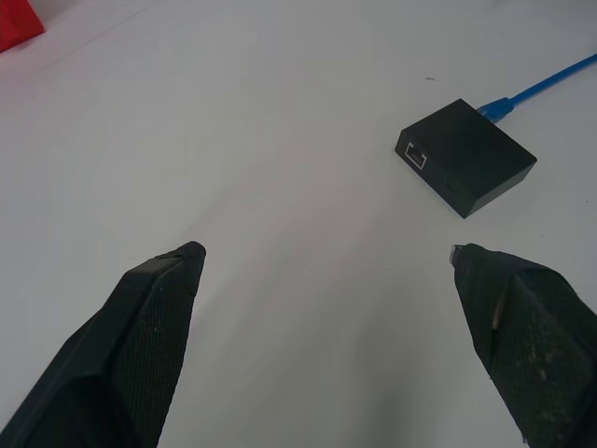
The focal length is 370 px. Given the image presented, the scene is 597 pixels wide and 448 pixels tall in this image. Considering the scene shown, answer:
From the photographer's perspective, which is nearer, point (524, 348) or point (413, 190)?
point (524, 348)

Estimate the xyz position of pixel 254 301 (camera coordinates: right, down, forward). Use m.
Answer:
(-0.020, 0.034, 0.166)

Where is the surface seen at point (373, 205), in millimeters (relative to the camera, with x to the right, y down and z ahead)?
(40, -10, 195)

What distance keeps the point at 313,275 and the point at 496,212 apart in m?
0.102

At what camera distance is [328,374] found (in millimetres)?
146

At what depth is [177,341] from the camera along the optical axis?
3.22 inches

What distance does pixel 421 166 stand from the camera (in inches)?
7.76

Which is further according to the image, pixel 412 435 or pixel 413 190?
pixel 413 190

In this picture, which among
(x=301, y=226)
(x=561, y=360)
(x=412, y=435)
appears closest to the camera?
(x=561, y=360)

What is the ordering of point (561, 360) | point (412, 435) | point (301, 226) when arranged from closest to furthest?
point (561, 360)
point (412, 435)
point (301, 226)

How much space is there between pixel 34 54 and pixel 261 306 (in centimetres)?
27.0

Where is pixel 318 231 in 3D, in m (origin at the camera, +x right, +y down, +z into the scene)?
(0.010, 0.003, 0.188)

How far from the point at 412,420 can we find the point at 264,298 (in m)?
0.077

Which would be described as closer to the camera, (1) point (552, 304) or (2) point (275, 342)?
(1) point (552, 304)

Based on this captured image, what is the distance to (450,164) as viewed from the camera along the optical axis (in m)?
0.185

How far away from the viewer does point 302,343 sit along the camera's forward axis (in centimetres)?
15.4

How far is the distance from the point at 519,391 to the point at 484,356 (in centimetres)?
1.2

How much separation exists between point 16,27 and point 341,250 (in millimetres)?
303

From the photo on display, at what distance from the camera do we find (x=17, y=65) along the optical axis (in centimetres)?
26.9

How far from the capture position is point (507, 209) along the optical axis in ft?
0.628

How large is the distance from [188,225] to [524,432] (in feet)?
0.533

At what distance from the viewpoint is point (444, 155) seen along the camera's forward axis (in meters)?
0.188

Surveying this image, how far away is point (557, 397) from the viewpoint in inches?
2.42
